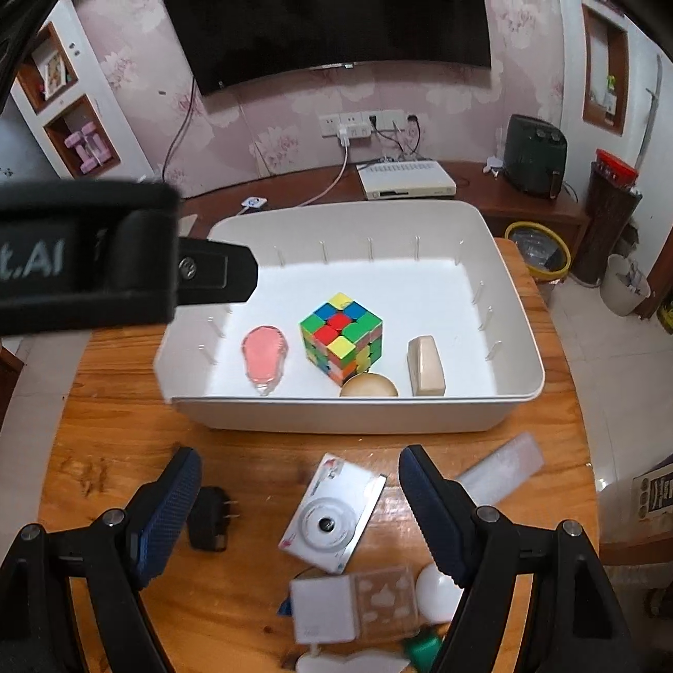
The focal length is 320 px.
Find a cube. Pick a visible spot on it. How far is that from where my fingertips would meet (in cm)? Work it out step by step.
Where the fingertips would meet: at (304, 453), depth ≈ 12.9 cm
Cube: at (341, 335), depth ≈ 26.2 cm
Ahead = object depth - fingertip depth = 26.2 - 12.9 = 13.3 cm
Right of the fingertips ≈ 3.1 cm
Down from the fingertips ≈ -6.2 cm
Distance = √(ahead² + right² + down²) = √(13.3² + 3.1² + (-6.2)²) = 15.0 cm
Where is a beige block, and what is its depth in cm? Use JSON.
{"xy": [424, 361], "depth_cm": 25.1}
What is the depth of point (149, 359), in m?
0.371
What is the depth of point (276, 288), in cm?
38.3
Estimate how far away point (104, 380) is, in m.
0.371
